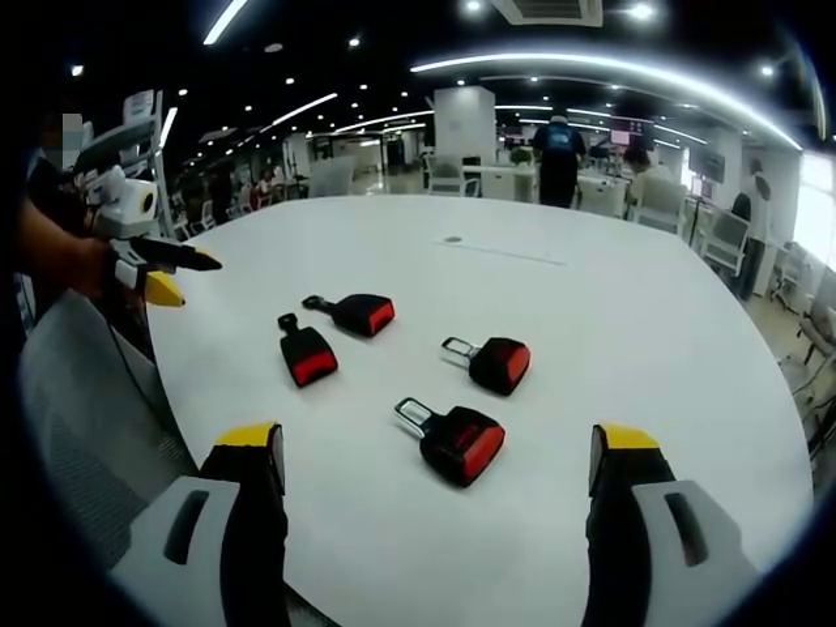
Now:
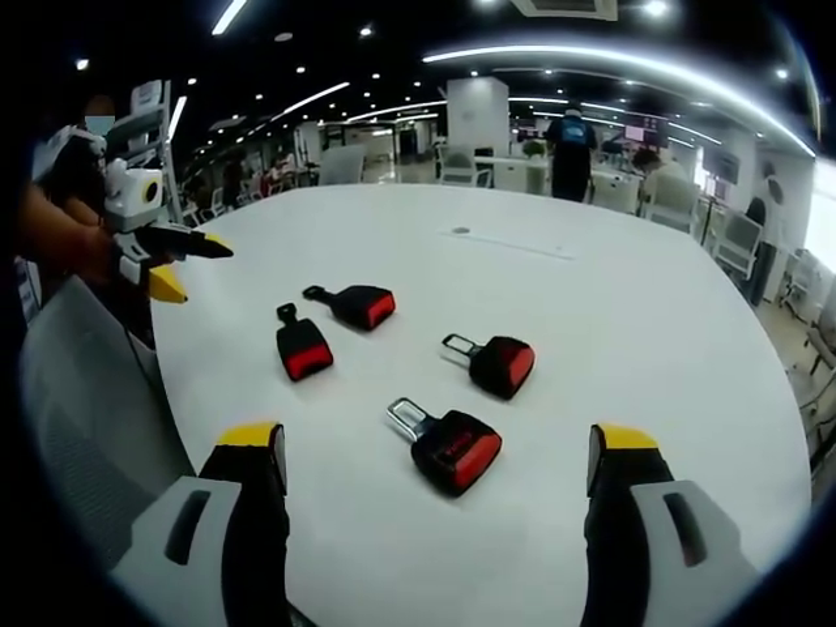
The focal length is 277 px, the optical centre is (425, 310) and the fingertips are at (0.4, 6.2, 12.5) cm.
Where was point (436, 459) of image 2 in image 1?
[444, 451]
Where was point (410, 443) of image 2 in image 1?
[418, 439]
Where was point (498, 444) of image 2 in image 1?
[501, 436]
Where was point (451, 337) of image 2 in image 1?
[450, 340]
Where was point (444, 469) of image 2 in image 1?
[453, 460]
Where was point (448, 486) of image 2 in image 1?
[457, 477]
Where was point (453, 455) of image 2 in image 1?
[461, 446]
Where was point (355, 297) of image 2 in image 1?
[355, 305]
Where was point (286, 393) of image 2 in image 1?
[292, 399]
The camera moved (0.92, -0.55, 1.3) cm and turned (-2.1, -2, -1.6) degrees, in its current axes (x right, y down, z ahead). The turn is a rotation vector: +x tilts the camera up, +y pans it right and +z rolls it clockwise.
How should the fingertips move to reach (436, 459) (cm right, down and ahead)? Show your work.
In image 1: (444, 451)
Lens distortion: small
With the camera's turn undone = (444, 451) rotated by (2.1, 2, 1.6) degrees = (450, 439)
Disparity in y = 439 - 459 = -20 px
Pixels from centre = 439 - 310 = 129 px
Depth = (focal length * move down - pixels from centre * move ahead) / disparity = (277 * (-0.55) - 129 * 1.3) / (-20) = (-152.35 - 167.7) / (-20) = -320.05 / (-20) = 16.0 cm
Right of the camera ~ 0.7 cm
Down from the camera ~ 9.6 cm
From the fingertips = (right, down, depth) - fingertips = (0.7, 9.6, 16.0) - (0.4, 6.2, 12.5) = (0.3, 3.4, 3.5) cm
Would closing now pinch that exact spot? no
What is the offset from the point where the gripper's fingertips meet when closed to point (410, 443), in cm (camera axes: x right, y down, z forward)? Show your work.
In image 1: (418, 439)
Lens distortion: small
With the camera's turn undone = (418, 439) rotated by (2.1, 2, 1.6) degrees = (424, 427)
Disparity in y = 427 - 443 = -16 px
Pixels from centre = 427 - 310 = 117 px
Depth = (focal length * move down - pixels from centre * move ahead) / disparity = (277 * (-0.55) - 117 * 1.3) / (-16) = (-152.35 - 152.1) / (-16) = -304.45 / (-16) = 19.0 cm
Right of the camera ~ -1.1 cm
Down from the camera ~ 10.0 cm
From the fingertips = (right, down, depth) - fingertips = (-1.1, 10.0, 19.0) - (0.4, 6.2, 12.5) = (-1.5, 3.8, 6.5) cm
Would closing now pinch that exact spot? no
